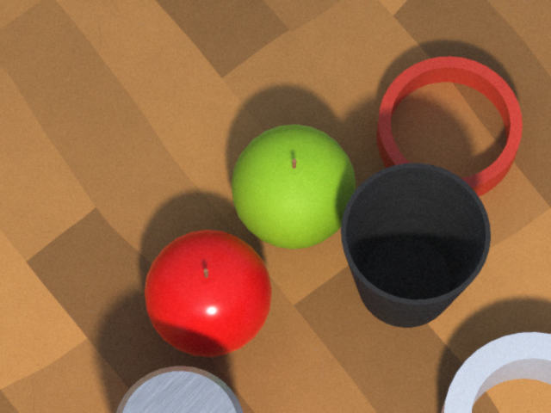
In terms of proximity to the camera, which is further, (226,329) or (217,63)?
(217,63)

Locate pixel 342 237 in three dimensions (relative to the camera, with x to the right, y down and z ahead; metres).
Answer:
(0.039, 0.018, 1.154)

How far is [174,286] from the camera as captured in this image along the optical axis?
117.2 cm

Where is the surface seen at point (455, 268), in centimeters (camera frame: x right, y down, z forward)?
(11.2, 3.9, 122.5)

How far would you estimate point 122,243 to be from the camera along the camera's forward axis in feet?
4.107

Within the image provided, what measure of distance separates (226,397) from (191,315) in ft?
0.259

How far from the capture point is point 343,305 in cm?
123.8

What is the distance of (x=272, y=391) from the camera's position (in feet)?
4.002

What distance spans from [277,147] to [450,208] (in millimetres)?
111

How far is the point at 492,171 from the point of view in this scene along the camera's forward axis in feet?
4.076

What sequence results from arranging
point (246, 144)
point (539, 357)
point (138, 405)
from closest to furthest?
point (138, 405)
point (539, 357)
point (246, 144)

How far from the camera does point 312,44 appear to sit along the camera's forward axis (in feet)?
4.258

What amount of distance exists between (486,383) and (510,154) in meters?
0.151

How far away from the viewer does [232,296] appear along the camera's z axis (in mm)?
1170

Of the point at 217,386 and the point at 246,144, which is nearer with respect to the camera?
the point at 217,386

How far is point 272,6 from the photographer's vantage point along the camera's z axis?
4.288 feet

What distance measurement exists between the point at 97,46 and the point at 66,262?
150 mm
